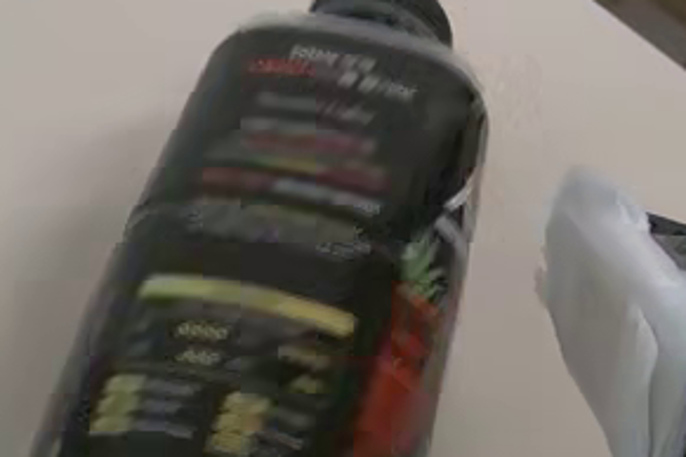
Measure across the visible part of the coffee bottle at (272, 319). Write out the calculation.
Actual size: about 6.1 cm
Edge pixels: (107, 271), (444, 370)
Size in pixels = sqrt((444 - 107)^2 + (370 - 271)^2) = 351 px
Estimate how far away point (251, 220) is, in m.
0.155
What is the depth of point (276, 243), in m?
0.151
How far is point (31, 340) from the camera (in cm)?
21.8
